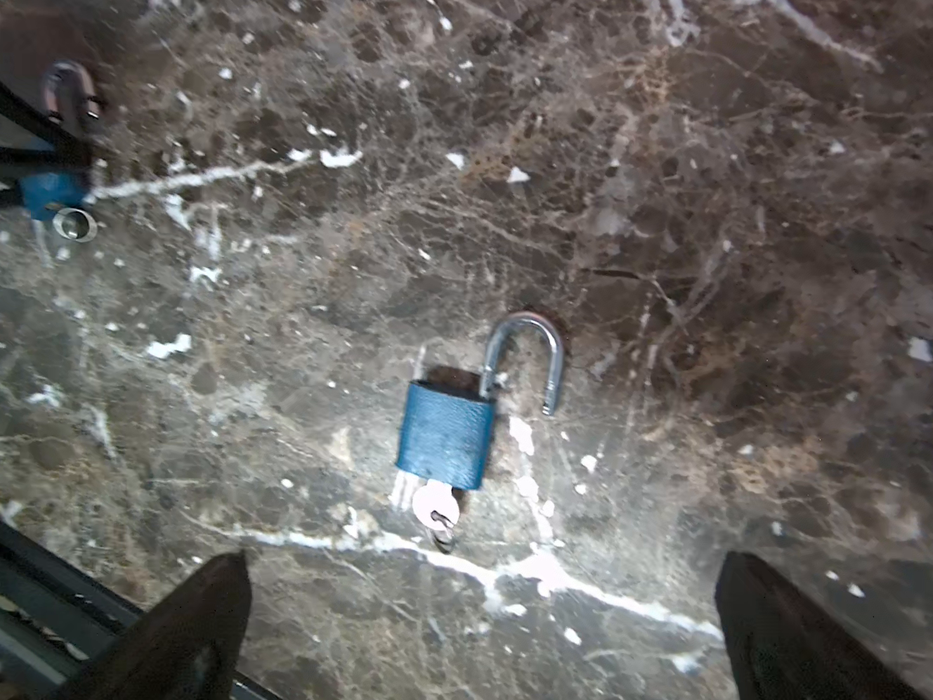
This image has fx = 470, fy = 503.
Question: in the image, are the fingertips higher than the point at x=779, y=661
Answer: yes

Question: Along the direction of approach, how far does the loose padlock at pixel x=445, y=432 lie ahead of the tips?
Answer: around 89 mm

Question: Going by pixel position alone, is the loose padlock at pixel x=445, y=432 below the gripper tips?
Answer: no

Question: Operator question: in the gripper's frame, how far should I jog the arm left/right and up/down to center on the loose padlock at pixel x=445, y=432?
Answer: 13 mm left, then 40 mm down

